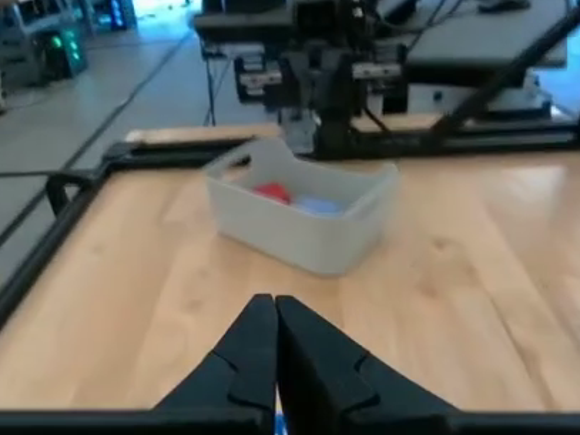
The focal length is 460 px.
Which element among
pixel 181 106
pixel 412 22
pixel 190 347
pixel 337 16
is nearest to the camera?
pixel 190 347

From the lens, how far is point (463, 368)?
0.41 meters

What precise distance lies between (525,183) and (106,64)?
4.76m

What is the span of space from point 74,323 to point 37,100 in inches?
160.04

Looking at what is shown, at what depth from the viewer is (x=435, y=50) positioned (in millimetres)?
979

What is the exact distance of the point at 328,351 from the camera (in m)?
0.08

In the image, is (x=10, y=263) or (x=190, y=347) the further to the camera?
(x=10, y=263)

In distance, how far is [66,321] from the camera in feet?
1.49

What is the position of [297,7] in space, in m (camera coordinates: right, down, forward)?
(0.006, -0.216, 0.486)

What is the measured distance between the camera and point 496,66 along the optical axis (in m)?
0.91

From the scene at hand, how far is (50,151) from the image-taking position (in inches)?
113.38

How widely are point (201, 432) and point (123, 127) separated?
338.2 centimetres

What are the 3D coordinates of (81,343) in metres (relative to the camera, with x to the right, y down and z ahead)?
(-0.206, 0.125, 0.431)

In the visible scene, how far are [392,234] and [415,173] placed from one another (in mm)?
164

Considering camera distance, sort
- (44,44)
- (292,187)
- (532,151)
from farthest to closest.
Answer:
(44,44)
(532,151)
(292,187)

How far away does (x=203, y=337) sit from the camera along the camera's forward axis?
0.44 m

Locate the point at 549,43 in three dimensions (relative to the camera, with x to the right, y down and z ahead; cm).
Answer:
(34.4, -23.3, 67.3)

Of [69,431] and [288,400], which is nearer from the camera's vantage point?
[69,431]

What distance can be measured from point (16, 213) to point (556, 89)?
7.676ft

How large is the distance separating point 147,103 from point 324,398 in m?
3.75

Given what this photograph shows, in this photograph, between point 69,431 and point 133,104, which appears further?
point 133,104

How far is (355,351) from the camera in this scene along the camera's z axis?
0.252 ft

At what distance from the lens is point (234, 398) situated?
0.06 metres
